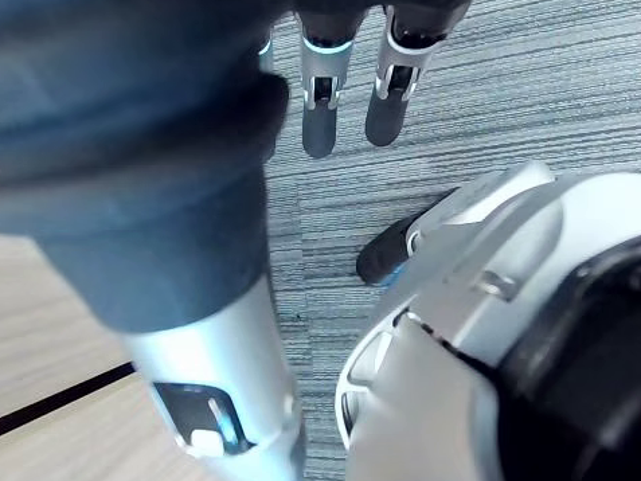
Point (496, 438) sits 0.102 meters from the camera.
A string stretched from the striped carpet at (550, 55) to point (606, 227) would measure 0.542 meters.
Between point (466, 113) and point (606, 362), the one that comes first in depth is point (606, 362).
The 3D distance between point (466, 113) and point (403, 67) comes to 0.500 meters.
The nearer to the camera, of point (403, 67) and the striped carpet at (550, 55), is point (403, 67).
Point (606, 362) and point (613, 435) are 0.017 meters apart.
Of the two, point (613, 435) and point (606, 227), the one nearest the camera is point (613, 435).
